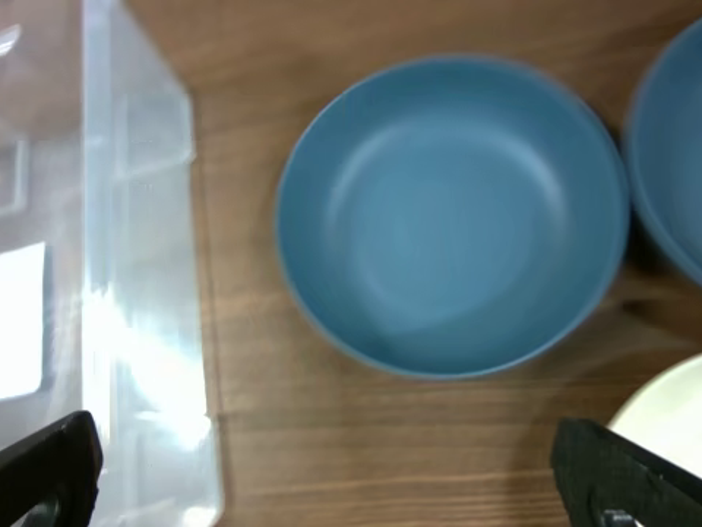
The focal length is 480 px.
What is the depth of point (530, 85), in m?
0.289
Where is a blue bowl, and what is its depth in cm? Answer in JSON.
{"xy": [454, 191], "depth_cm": 32.5}
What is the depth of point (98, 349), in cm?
22.1
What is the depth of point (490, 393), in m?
0.288
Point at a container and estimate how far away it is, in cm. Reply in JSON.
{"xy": [38, 293], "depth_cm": 38.9}
